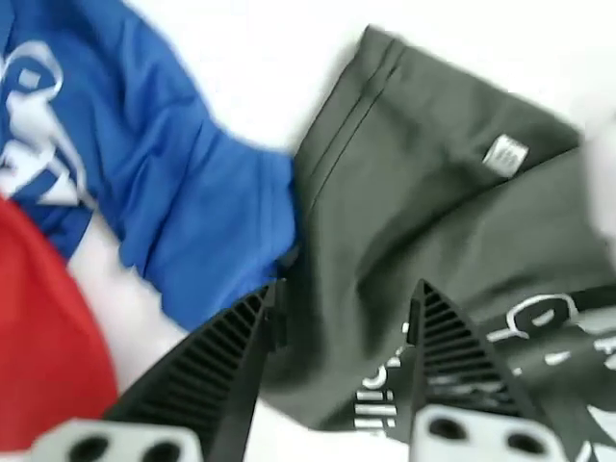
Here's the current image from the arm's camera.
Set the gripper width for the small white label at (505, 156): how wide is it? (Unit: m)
0.016m
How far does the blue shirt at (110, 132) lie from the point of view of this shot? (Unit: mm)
188mm
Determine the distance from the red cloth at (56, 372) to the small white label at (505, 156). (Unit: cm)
23.6cm
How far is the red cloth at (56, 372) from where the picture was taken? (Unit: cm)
21.4cm
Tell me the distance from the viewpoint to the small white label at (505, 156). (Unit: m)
0.194m
